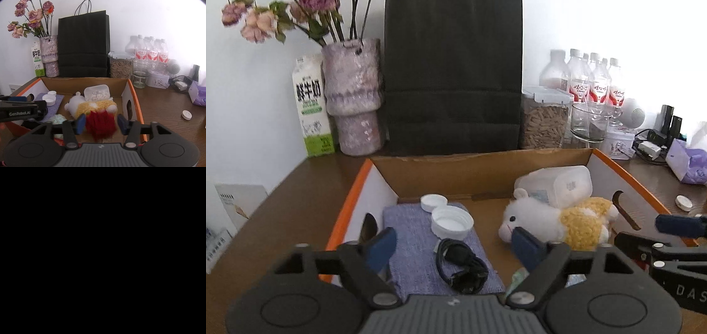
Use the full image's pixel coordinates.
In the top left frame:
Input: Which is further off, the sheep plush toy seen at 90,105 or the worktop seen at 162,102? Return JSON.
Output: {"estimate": "worktop"}
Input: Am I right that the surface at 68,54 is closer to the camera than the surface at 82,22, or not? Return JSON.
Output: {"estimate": false}
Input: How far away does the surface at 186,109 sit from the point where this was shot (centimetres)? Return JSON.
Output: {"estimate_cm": 26.5}
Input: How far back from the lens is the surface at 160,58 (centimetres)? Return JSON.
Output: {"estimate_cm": 43.9}
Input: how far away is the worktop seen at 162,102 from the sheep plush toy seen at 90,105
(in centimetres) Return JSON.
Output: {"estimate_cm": 26.4}
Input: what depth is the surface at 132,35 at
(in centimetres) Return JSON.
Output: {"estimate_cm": 46.9}
